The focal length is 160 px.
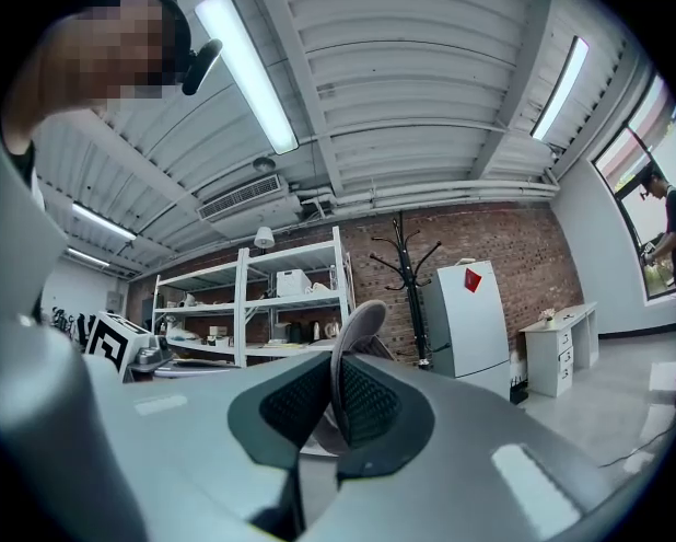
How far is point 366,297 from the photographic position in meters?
1.84

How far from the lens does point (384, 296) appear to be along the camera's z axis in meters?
1.80

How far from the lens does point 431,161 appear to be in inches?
65.63

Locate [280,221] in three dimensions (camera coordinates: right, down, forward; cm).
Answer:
(-76.2, -65.6, 208.5)

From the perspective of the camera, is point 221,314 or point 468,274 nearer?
point 468,274

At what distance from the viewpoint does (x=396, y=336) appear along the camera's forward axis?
164.3 centimetres

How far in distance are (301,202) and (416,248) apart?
4.880ft

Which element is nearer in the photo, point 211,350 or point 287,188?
point 211,350

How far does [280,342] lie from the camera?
4.727ft

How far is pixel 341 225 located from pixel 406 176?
3.550ft

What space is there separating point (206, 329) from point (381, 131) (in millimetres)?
3464

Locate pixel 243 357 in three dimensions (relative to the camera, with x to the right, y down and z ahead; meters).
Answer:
(-0.825, 0.754, 1.229)

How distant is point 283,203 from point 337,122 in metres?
1.02

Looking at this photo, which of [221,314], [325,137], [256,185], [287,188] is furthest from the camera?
[221,314]

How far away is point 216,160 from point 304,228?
1381 mm

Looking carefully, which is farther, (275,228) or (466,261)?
(275,228)

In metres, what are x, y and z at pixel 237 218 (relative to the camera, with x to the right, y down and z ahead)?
(-1.293, -0.683, 1.899)

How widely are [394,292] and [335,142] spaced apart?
5.663 feet

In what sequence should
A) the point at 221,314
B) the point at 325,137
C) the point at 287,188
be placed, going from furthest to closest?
the point at 221,314 > the point at 287,188 > the point at 325,137

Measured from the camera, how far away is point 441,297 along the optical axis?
115.8 centimetres

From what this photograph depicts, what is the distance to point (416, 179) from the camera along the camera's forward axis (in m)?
1.95

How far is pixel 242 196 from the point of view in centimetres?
164.4

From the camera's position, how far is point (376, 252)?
1.97m
